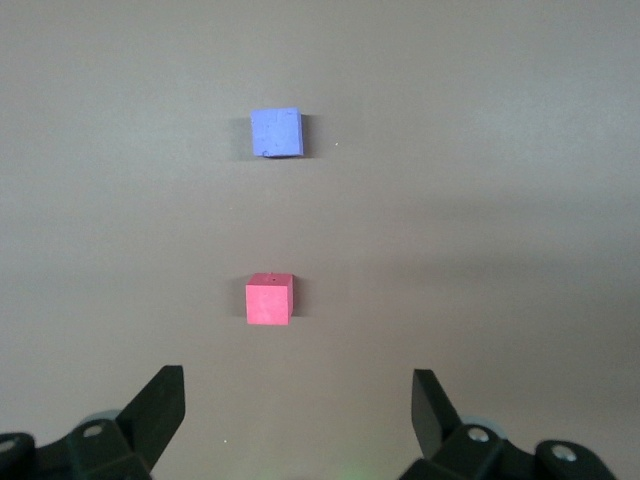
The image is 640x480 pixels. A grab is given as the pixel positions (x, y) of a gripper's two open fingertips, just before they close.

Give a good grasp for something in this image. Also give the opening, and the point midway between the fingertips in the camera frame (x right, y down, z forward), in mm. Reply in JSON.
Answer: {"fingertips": [[249, 135], [310, 133]], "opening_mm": 83, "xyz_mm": [-59, -151, 532]}

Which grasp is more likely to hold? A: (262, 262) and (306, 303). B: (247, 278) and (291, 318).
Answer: B

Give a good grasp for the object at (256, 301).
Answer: [[244, 297], [297, 297]]

